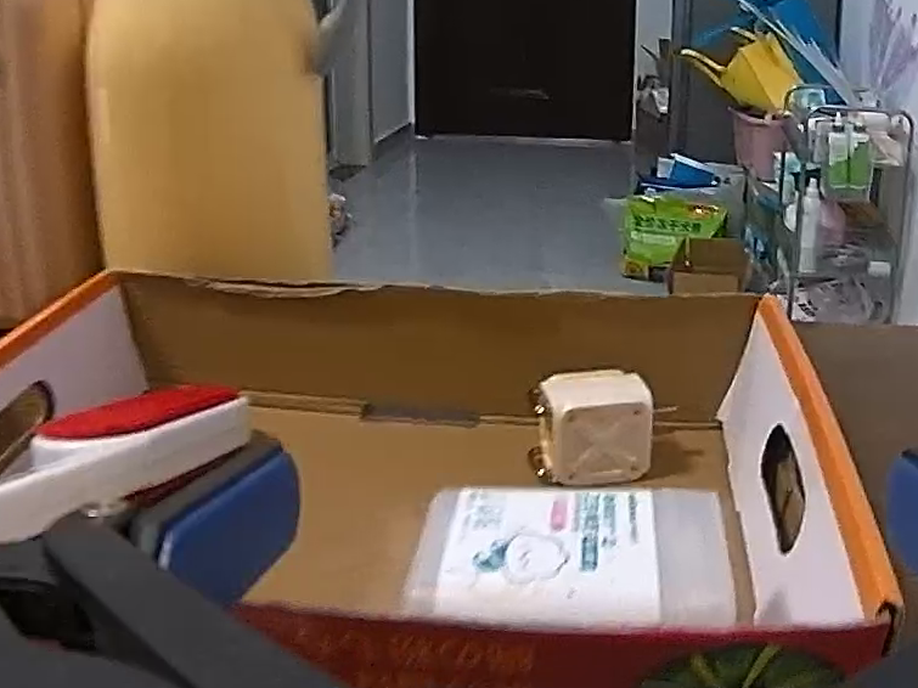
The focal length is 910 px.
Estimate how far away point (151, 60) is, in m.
0.428
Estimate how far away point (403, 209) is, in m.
3.652
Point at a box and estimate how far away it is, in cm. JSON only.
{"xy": [710, 266], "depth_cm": 222.8}
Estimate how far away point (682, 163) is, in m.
2.953
